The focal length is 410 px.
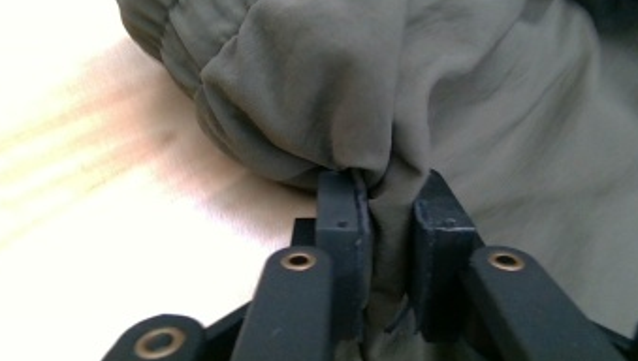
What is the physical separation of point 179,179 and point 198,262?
0.024 m

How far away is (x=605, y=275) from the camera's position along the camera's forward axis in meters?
0.113

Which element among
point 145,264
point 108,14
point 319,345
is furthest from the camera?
point 108,14

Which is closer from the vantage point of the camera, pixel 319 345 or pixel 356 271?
pixel 319 345

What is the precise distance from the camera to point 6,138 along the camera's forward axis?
111 mm

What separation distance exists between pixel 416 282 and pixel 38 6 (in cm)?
13.7

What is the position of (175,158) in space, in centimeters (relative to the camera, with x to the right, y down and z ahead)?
(-4.0, -0.6, 11.8)

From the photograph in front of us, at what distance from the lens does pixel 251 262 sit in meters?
0.112

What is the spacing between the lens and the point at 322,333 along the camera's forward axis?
57mm

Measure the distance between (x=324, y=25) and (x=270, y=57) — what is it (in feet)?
0.044

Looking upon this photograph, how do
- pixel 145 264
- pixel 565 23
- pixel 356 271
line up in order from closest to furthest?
pixel 356 271
pixel 145 264
pixel 565 23

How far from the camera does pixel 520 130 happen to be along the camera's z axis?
0.134 meters

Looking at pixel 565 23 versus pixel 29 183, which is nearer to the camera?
pixel 29 183

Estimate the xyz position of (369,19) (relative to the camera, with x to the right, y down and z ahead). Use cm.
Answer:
(1.1, -3.6, 8.9)

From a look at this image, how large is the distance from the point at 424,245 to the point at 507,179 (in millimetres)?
59

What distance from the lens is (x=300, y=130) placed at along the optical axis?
0.290 ft

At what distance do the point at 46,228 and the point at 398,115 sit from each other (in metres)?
0.091

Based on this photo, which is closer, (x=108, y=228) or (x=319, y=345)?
(x=319, y=345)

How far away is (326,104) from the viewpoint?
87 millimetres

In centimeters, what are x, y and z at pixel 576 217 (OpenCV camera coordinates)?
(8.1, 1.1, 12.3)

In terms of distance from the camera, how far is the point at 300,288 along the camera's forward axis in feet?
0.216

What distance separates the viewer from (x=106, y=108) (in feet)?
0.393
